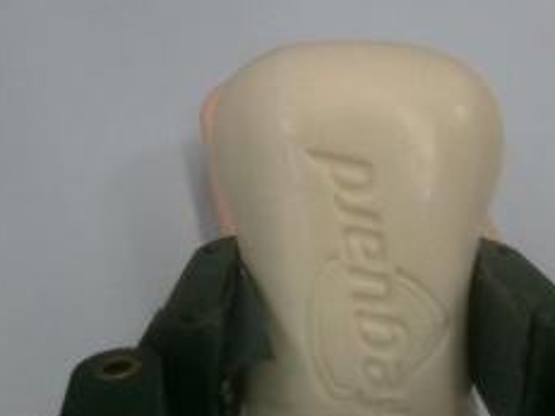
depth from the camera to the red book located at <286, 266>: Red book not visible.
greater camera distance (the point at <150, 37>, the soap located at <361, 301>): The point at <150, 37>.
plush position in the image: Can't see any plush.
